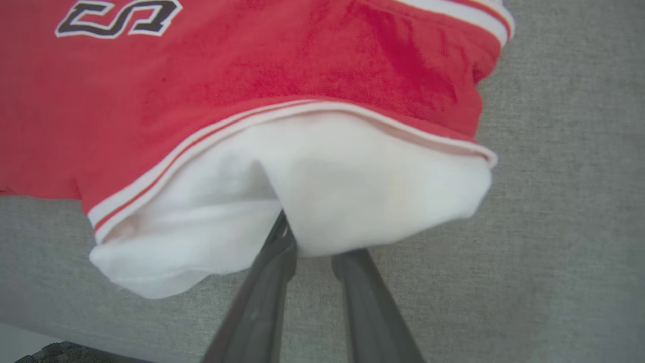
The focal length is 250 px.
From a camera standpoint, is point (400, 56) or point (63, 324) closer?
point (400, 56)

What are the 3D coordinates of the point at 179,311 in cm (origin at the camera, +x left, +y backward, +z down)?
(6.6, -11.3, 6.2)

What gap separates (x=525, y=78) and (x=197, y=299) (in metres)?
0.173

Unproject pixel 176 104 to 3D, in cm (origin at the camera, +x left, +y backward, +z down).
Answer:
(6.2, -10.4, -3.2)

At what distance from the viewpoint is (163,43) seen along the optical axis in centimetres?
11.2

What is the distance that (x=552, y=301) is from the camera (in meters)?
0.095

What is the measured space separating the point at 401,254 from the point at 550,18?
122 mm

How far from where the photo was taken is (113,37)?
4.55 inches

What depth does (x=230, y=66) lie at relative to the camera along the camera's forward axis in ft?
0.351

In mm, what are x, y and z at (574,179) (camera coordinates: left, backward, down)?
(-101, -95, 0)

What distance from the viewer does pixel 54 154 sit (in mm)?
107

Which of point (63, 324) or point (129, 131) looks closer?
point (129, 131)

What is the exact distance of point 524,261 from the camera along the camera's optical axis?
3.76 inches

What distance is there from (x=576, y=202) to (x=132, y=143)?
18.2cm

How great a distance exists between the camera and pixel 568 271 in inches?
3.71

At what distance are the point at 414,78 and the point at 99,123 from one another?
0.137 meters

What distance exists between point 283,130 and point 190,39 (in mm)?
75

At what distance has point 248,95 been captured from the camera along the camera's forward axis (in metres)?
0.105

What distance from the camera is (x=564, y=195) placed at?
95 millimetres

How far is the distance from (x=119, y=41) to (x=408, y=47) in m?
0.134
